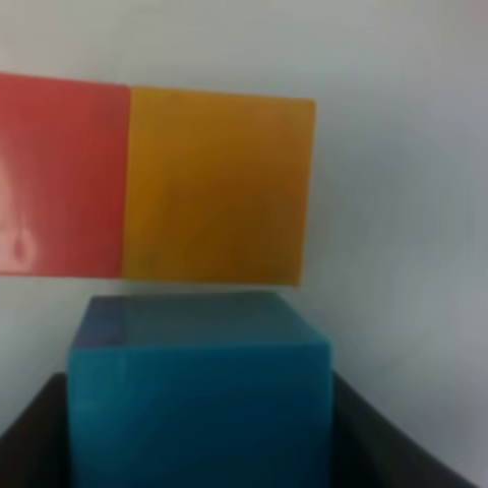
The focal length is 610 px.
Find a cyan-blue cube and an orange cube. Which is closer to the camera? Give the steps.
Cyan-blue cube: at (199, 390), depth ~ 10.3 cm
Orange cube: at (219, 188), depth ~ 12.7 cm
Comparison: 10.3 < 12.7
Closer: cyan-blue cube
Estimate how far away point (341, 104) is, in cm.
17.2
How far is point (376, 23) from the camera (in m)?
0.172
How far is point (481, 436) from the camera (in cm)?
9.5
